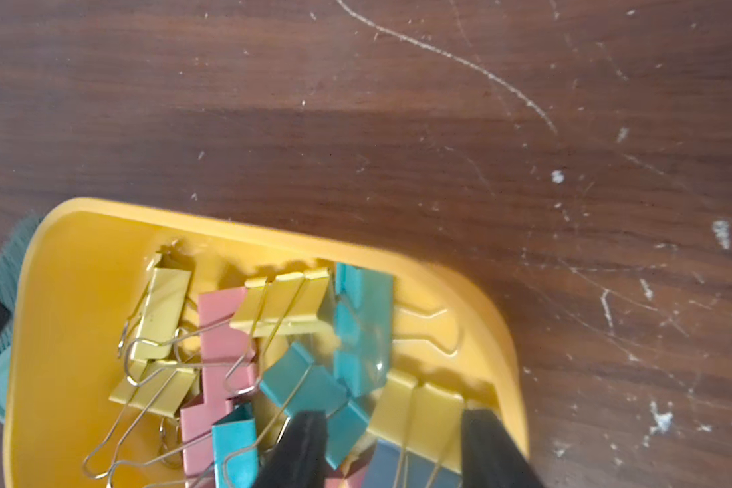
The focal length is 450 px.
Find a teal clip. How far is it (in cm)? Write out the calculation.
Pixel: (364, 288)
Endpoints: (335, 330), (391, 331)
Apparent size = √((391 − 335)² + (331 − 330)²) = 56 px
Physical size ≈ 2.6 cm
Depth = focal length × physical size / apparent size = 450 × 2.6 / 56 = 20.9 cm
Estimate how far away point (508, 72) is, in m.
0.20
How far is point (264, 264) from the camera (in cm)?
24.0
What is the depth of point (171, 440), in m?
0.26
